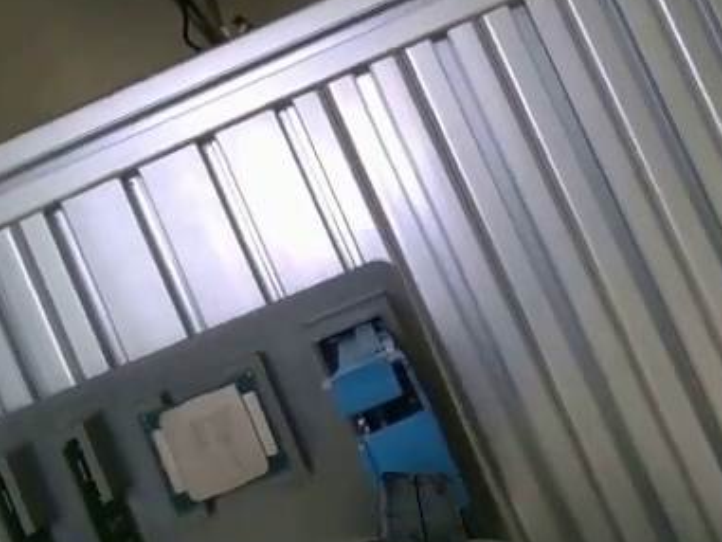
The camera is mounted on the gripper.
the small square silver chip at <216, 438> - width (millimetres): 50
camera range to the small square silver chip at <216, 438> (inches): 12.6
